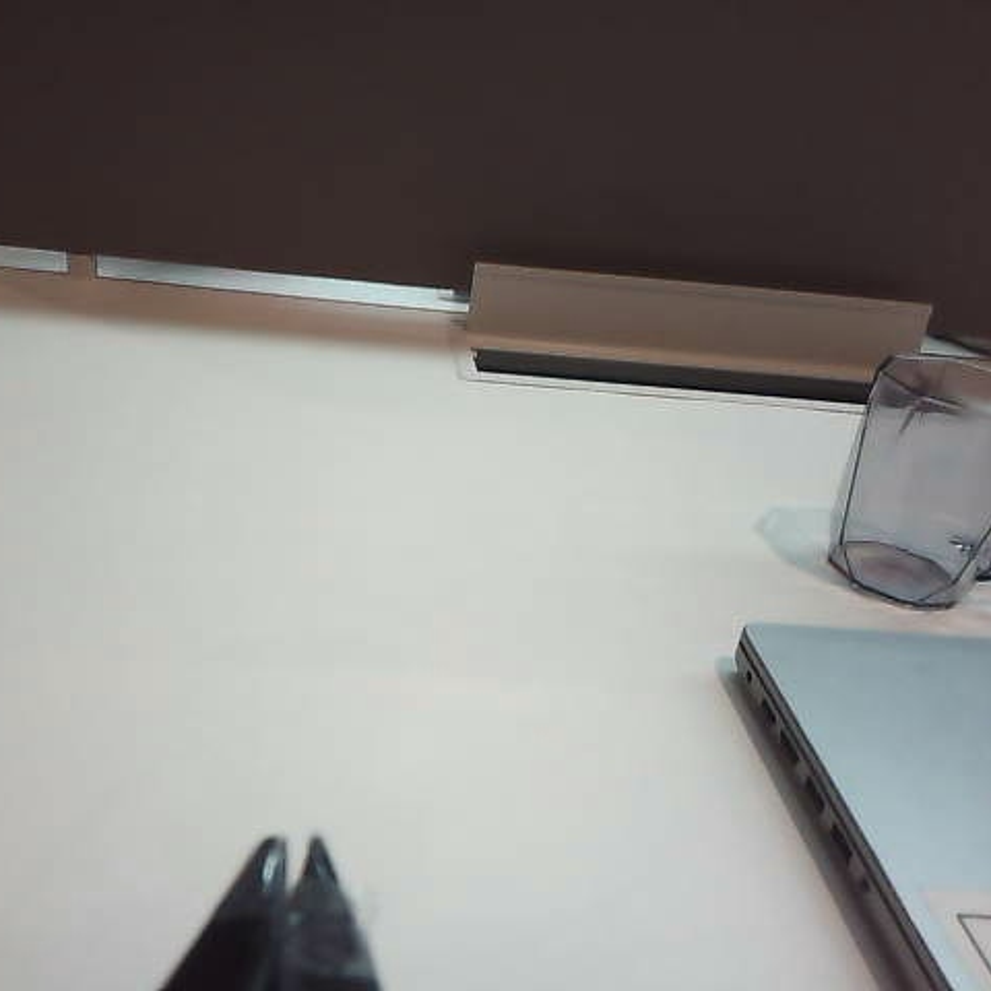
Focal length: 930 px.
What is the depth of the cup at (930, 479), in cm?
45.0
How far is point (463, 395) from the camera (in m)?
0.64
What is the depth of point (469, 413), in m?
0.61
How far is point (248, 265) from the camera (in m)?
0.79
